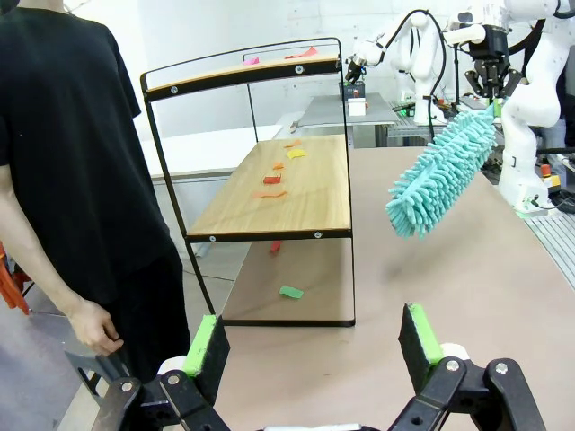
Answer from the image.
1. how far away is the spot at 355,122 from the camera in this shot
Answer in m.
1.817 metres.
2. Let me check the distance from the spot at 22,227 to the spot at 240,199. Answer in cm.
37.9 centimetres.
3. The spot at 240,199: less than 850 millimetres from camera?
Yes.
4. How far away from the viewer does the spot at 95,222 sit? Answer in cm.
53.1 centimetres.
